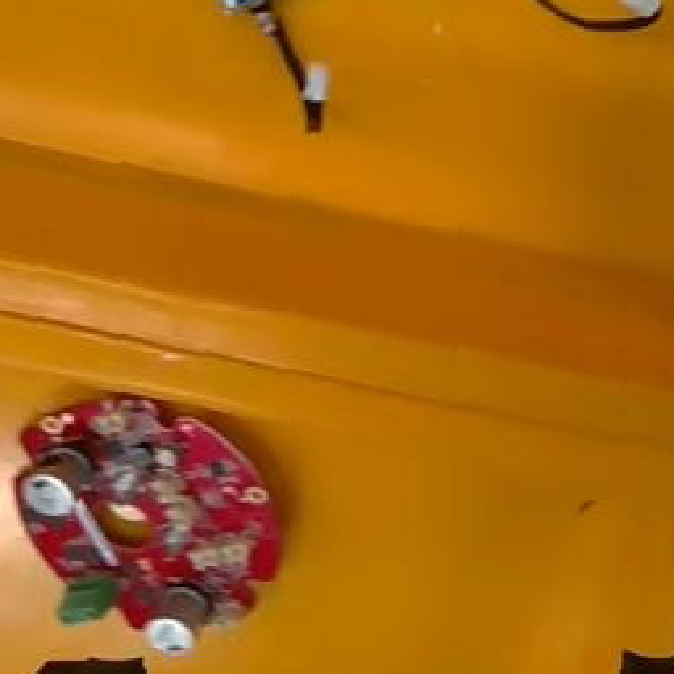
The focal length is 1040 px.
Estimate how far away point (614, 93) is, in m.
0.29
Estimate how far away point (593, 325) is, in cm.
28.0
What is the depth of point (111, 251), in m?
0.26
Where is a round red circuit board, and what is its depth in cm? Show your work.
Position in the image: (154, 517)
Edges: (103, 398), (194, 633)
Size in pixels = sqrt((194 - 103)^2 + (633 - 398)^2) = 252 px
True size: about 8.4 cm
Depth = focal length * true size / size in pixels = 1040 * 8.4 / 252 = 34.7 cm
